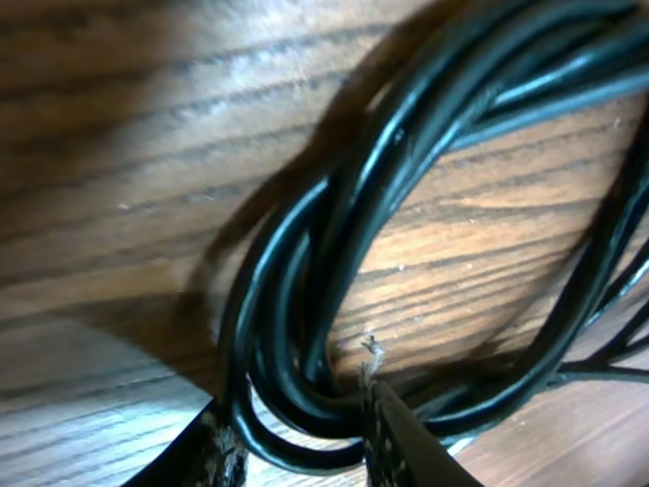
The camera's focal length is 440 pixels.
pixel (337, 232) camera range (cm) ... 7
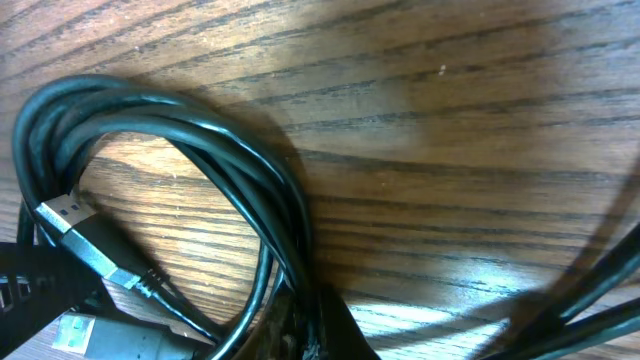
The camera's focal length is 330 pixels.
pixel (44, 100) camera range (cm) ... 10
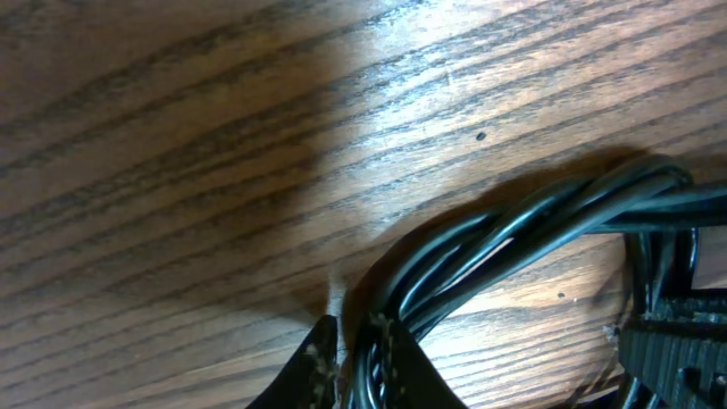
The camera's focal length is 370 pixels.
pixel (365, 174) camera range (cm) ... 9
